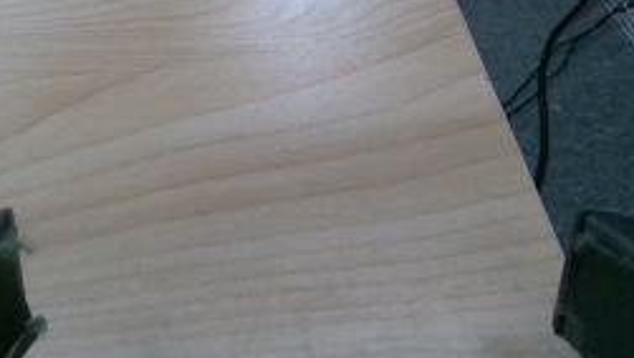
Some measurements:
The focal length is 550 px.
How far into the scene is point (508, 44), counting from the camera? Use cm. Its depth is about 118.4 centimeters.
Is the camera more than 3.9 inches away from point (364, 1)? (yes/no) yes
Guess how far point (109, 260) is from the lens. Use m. Its depth is about 0.117 meters.
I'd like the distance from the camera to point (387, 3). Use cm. I'd estimate 16.9 centimeters.
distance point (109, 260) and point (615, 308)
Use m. roughly 0.094 meters
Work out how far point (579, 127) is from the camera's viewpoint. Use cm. Roughly 105.2 centimeters.
